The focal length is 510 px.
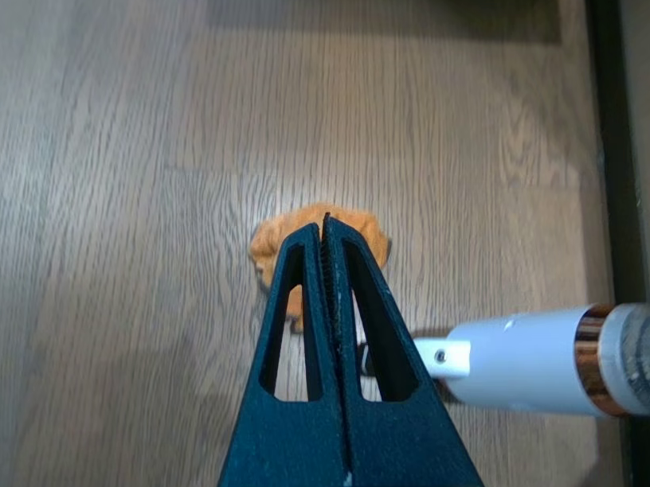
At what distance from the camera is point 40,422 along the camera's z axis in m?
0.493

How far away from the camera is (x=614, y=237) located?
61.2 centimetres

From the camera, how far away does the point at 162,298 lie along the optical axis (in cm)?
54.0

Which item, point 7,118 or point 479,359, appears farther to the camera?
point 7,118

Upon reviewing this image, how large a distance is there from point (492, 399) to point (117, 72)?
1.762 feet

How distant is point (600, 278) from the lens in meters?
0.614

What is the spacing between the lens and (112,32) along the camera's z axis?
0.606 metres

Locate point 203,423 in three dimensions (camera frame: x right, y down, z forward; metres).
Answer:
(-0.129, 0.190, 0.516)

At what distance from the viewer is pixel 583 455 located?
0.557 meters

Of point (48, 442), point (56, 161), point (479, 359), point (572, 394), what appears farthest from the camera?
point (56, 161)

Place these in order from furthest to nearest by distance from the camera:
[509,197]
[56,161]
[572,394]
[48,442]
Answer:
[509,197], [56,161], [48,442], [572,394]

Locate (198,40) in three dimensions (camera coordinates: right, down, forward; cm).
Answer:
(-15.8, -25.0, 61.8)

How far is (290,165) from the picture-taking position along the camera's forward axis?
596 millimetres

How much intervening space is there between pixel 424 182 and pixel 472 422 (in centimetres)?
27.4

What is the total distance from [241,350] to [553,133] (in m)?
0.460

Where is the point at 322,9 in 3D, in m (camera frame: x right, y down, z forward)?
(-0.007, -0.295, 0.650)

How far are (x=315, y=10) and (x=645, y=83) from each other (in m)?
0.384

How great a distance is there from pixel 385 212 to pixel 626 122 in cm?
28.8

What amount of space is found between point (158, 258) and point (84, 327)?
0.357ft

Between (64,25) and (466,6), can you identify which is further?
(466,6)

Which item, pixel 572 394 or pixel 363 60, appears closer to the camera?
pixel 572 394

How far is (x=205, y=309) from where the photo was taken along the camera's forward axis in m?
0.544

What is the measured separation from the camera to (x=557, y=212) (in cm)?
62.8
